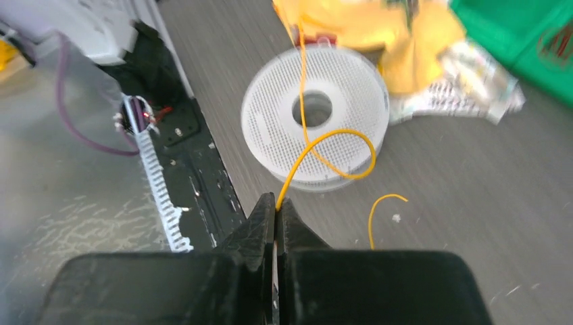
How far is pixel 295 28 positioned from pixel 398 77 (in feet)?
0.595

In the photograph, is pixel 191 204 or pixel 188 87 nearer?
pixel 191 204

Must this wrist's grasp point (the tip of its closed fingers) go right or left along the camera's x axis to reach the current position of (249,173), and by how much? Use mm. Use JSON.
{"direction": "left", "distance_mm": 49}

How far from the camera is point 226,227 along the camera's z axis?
44.3cm

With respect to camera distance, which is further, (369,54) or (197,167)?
(197,167)

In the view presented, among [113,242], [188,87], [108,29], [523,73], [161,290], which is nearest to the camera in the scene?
[161,290]

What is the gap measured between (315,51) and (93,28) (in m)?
0.279

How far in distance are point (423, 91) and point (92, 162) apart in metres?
0.572

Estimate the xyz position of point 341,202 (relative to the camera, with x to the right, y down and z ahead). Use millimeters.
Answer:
(84, 52, 420)

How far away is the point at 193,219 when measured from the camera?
1.498 feet

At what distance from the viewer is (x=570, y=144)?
0.378 m

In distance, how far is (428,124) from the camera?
0.423 meters

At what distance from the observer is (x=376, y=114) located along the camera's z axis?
14.66 inches

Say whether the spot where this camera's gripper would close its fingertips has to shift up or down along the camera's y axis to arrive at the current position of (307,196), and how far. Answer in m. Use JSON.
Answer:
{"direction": "down", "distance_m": 0.027}

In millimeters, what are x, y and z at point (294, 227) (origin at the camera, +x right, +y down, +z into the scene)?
(4, 21, 98)

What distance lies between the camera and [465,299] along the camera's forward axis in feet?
0.104

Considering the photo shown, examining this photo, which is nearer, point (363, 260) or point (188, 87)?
point (363, 260)

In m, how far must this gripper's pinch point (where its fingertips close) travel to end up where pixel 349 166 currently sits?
0.230

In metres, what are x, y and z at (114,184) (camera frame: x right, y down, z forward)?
(-0.293, 0.032, 0.504)

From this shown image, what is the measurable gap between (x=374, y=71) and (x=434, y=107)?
112 millimetres

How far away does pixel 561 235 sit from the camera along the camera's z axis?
35.4 centimetres

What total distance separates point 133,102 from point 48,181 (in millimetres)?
214

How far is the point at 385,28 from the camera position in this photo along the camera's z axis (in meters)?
0.383

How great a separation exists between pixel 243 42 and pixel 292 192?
29.2 cm

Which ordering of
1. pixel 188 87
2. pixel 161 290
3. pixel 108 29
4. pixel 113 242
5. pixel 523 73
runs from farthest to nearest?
pixel 188 87 → pixel 113 242 → pixel 523 73 → pixel 108 29 → pixel 161 290

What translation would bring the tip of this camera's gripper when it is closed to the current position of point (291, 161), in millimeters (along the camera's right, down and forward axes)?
(14, -24, 232)

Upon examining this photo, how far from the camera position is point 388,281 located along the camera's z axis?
0.033 metres
